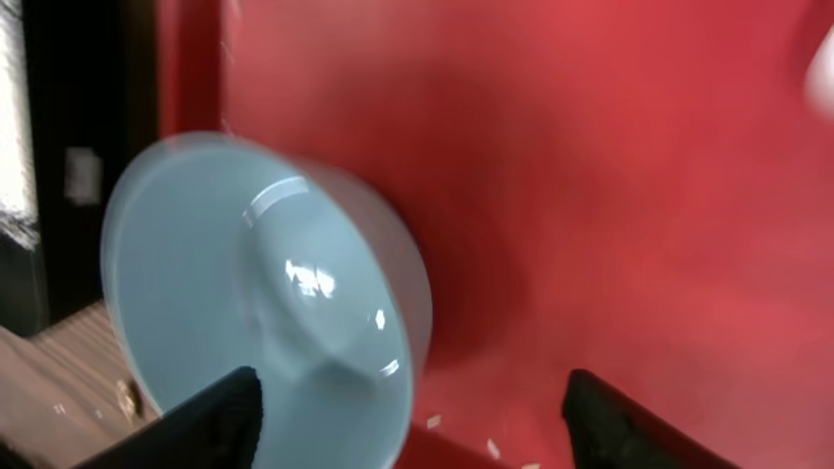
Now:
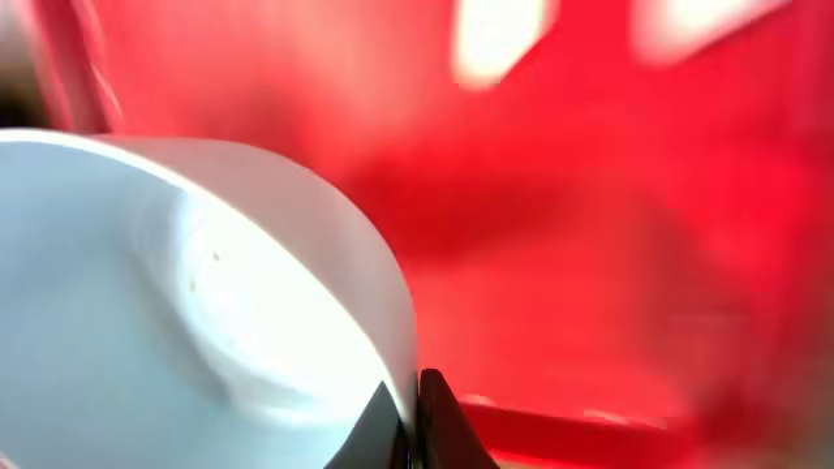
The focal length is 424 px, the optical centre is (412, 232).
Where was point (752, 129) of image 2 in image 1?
out of view
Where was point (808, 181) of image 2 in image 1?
out of view
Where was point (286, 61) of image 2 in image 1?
[501, 20]
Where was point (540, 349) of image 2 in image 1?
out of view
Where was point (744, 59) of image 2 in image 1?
out of view
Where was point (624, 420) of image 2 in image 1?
out of view
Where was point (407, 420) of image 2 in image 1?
on the gripper
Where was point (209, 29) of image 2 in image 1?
out of view
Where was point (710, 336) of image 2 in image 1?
out of view
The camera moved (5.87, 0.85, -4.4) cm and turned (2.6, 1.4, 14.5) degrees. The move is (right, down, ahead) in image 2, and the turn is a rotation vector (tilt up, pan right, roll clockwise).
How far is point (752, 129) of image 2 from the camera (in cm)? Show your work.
In image 1: out of view, so can't triangulate
Depth by eye ~ 12.8 cm
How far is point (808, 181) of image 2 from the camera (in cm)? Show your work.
In image 1: out of view, so can't triangulate
Depth by eye ~ 12.6 cm
